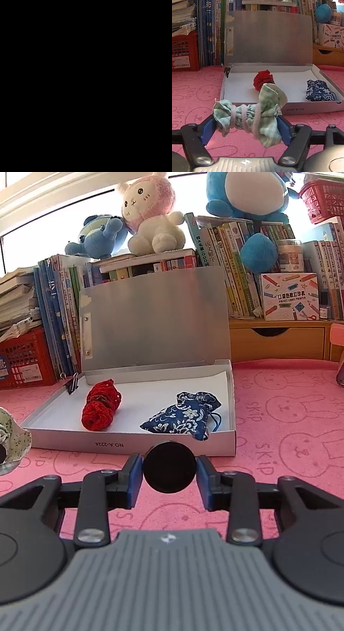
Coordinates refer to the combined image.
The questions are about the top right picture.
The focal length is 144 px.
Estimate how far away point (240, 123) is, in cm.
13.6
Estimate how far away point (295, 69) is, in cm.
47.6
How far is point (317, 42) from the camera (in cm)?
54.6
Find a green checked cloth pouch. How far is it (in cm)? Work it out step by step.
Location: (249, 115)
Opposite edges: (212, 112), (277, 116)
Apparent size = √((277 - 212)² + (116 - 112)²) = 65 px
Physical size ≈ 6.5 cm
Depth = focal length · physical size / apparent size = 144 · 6.5 / 65 = 14.4 cm
